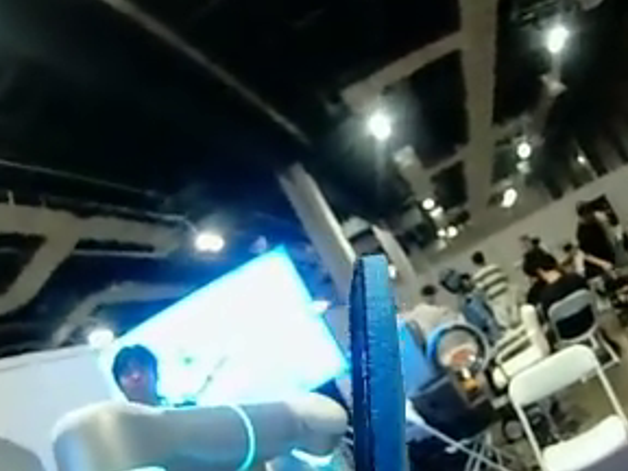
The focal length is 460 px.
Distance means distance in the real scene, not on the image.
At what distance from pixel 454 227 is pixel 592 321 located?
3.228 m

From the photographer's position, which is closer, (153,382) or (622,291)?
(153,382)

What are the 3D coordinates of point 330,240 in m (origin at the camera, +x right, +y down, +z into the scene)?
(0.209, 0.070, 5.939)

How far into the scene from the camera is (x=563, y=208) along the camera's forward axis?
574.4cm

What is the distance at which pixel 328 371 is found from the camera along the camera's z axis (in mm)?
1933

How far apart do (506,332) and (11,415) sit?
3.767 metres

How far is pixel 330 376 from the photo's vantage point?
6.325ft

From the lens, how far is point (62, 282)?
512.1 cm

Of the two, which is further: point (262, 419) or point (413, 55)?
point (413, 55)

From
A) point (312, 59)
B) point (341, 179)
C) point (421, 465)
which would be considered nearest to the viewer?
point (421, 465)

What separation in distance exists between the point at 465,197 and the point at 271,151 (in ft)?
9.411

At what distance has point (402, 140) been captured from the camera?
6.576m

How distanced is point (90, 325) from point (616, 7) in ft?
27.487

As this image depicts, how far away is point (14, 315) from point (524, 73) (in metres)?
7.498

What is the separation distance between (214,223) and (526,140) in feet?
15.435

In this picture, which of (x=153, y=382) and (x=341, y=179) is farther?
(x=341, y=179)

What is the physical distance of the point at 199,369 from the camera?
76.32 inches

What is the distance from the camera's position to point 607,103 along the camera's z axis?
5957mm

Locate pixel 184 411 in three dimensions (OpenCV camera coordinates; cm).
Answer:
(-16.8, 20.6, 52.6)

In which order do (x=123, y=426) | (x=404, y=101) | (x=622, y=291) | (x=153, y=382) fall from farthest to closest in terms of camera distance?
1. (x=404, y=101)
2. (x=622, y=291)
3. (x=153, y=382)
4. (x=123, y=426)

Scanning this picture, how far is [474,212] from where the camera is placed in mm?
6443

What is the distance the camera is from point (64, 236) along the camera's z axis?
466.7cm

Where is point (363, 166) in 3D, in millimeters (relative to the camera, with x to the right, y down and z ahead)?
(684, -1014, 6669)
